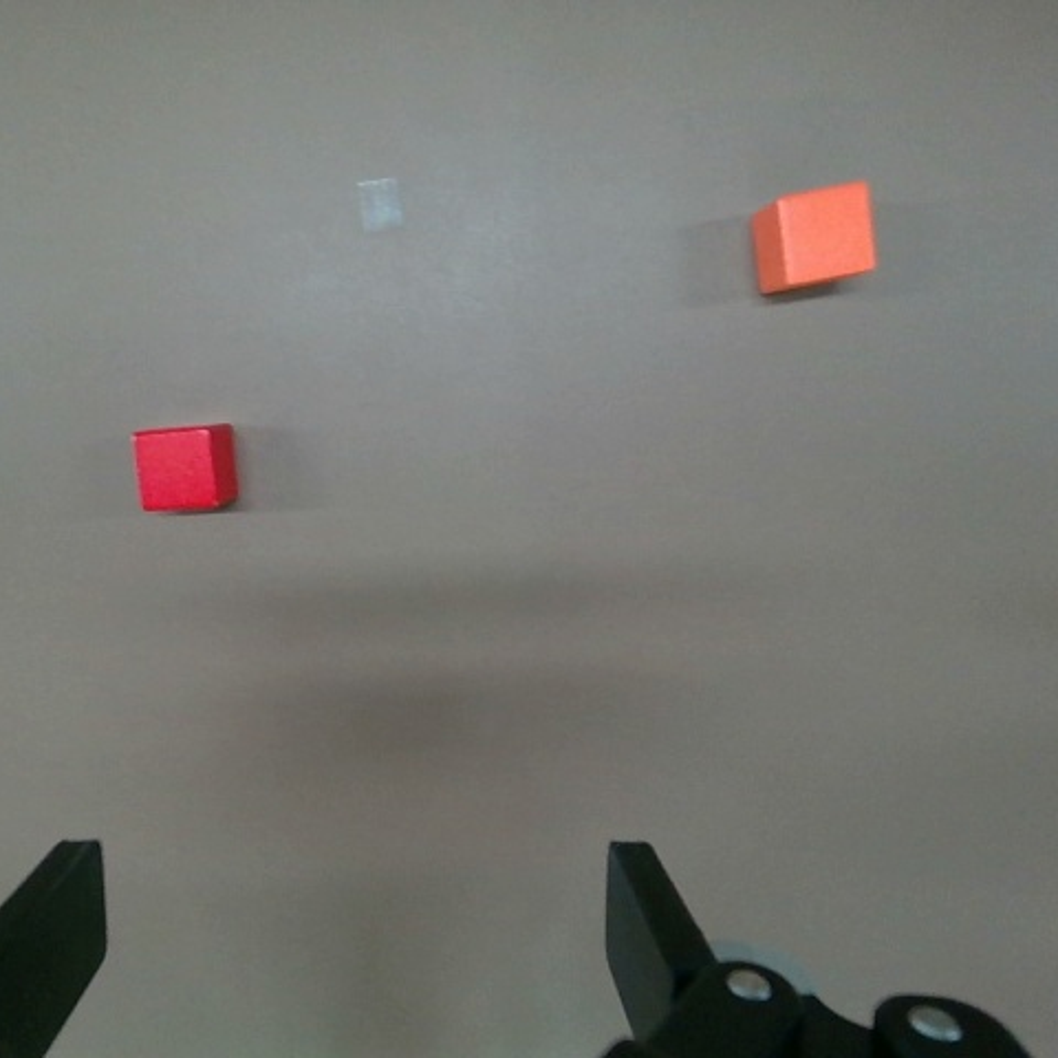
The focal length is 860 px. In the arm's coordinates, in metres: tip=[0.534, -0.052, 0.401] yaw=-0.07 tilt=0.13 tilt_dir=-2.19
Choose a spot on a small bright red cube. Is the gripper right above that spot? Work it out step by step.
Small bright red cube: at (181, 468)
Where the gripper would land: (438, 511)
Offset right in the image ~ -0.155 m
Offset up in the image ~ 0.035 m
Image right, in the arm's axes = (cos(yaw), sin(yaw)) = (cos(-0.07), sin(-0.07)) = (0.998, -0.070)
Image up, in the arm's axes = (-sin(yaw), cos(yaw)) = (0.070, 0.998)
Move = offset right * image right + offset up * image up = -0.155 * (0.998, -0.070) + 0.035 * (0.070, 0.998) = (-0.152, 0.046) m
Target = tip + move = (0.534, -0.052) + (-0.152, 0.046) = (0.382, -0.006) m
Distance to move = sqrt((-0.152)**2 + 0.046**2) = 0.159 m
Lined up (within 0.02 m)? 0.159 >= 0.02, so no
